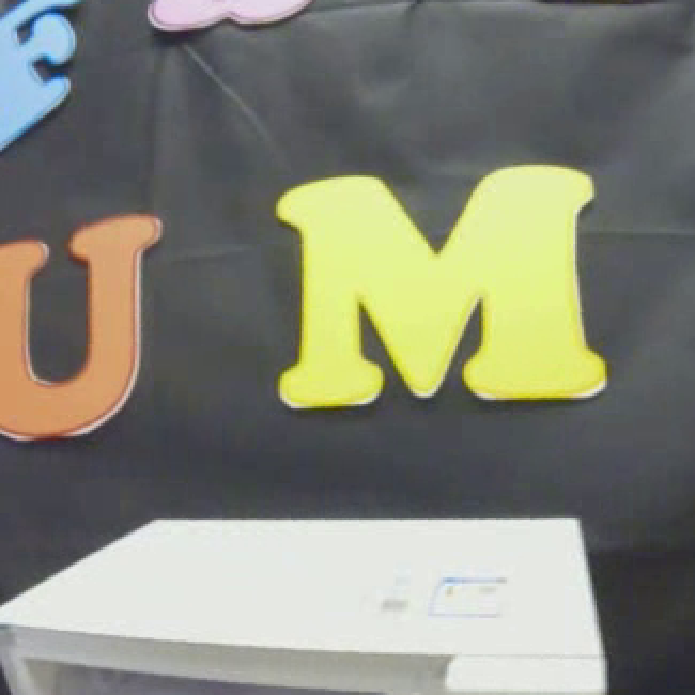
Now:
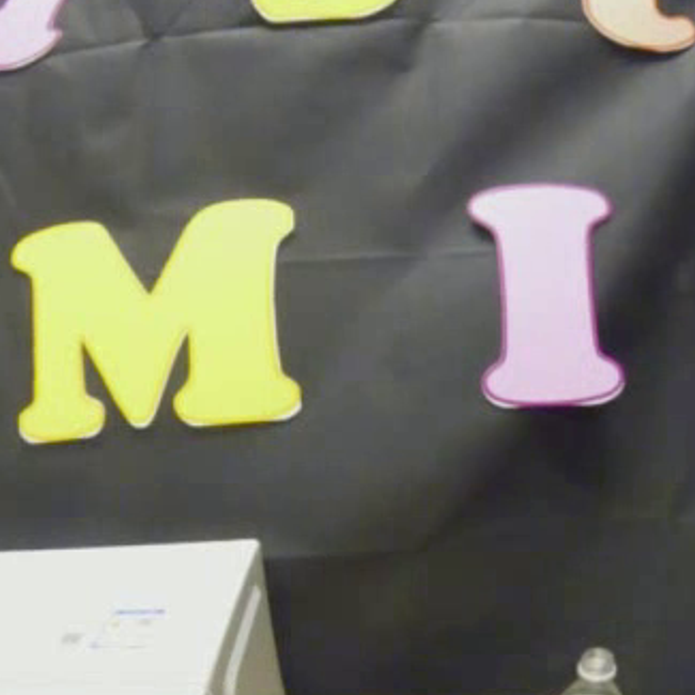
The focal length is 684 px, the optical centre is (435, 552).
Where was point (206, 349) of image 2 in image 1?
[501, 316]
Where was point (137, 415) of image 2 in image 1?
[421, 383]
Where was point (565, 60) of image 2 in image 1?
out of view
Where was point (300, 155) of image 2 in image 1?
[591, 126]
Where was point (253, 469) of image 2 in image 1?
[545, 449]
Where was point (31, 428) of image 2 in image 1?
[294, 392]
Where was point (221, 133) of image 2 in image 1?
[503, 99]
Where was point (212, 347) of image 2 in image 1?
[508, 315]
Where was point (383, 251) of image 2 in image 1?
[686, 228]
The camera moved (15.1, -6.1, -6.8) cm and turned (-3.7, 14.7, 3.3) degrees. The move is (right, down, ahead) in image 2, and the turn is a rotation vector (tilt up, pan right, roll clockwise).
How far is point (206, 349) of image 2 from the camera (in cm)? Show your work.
Same point in image 1: (501, 316)
Lens distortion: too large to triangulate
Depth by eye ~ 74.8 cm
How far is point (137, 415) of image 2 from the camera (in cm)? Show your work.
Same point in image 1: (421, 383)
Lens distortion: too large to triangulate
Depth by eye ~ 76.4 cm
